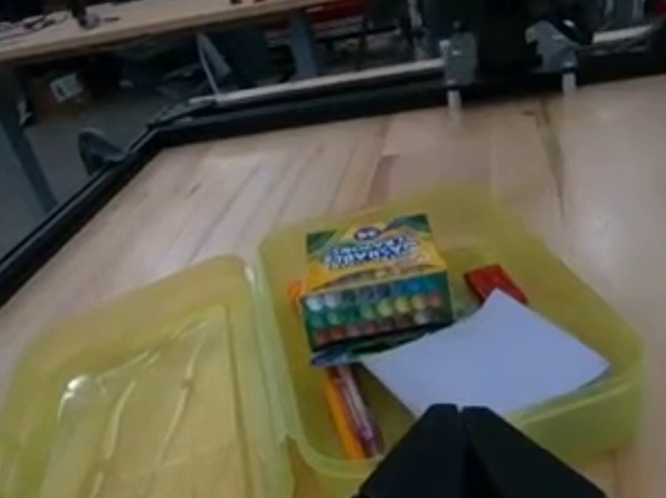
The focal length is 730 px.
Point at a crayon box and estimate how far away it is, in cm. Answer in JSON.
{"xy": [377, 277], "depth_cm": 35.2}
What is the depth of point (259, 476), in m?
0.29
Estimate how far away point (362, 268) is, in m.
0.36
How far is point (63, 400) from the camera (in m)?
0.39
